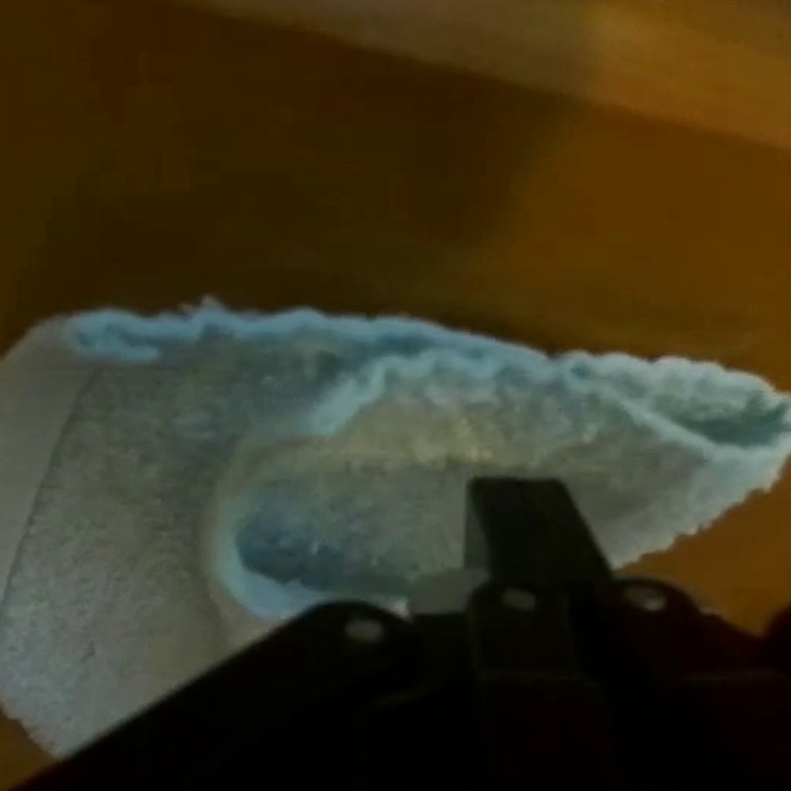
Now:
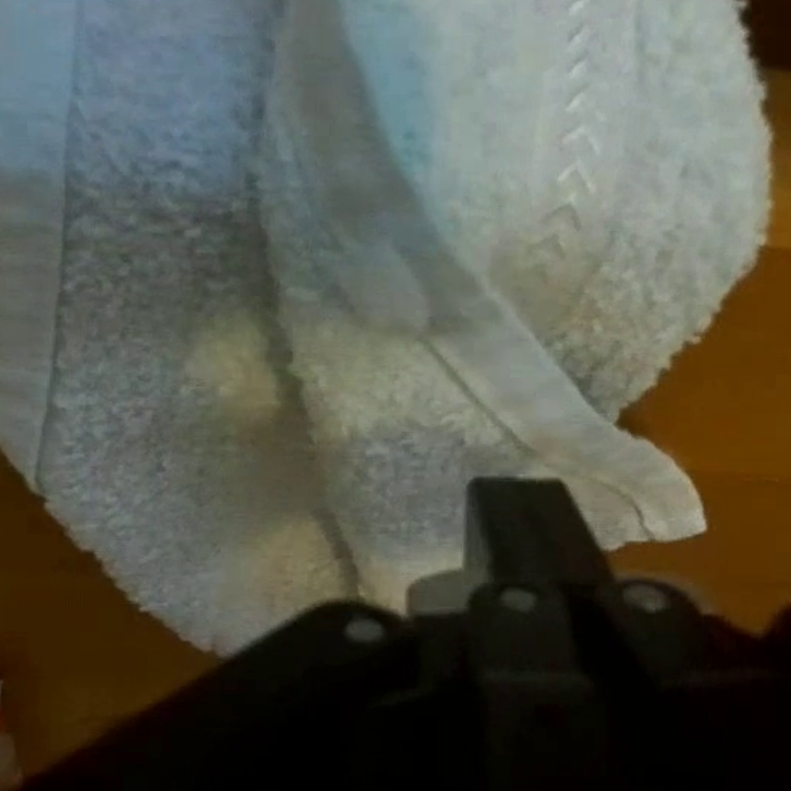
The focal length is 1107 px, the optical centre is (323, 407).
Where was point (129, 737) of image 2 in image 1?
on the gripper
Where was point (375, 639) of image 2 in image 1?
on the gripper
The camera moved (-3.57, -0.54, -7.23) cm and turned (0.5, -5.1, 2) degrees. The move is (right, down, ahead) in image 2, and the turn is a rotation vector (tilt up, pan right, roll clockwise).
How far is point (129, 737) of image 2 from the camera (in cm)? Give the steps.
In image 1: it moves with the camera, so can't triangulate
Depth ~ 10.2 cm
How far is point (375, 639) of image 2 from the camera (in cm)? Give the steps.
In image 1: it moves with the camera, so can't triangulate
Depth ~ 11.7 cm
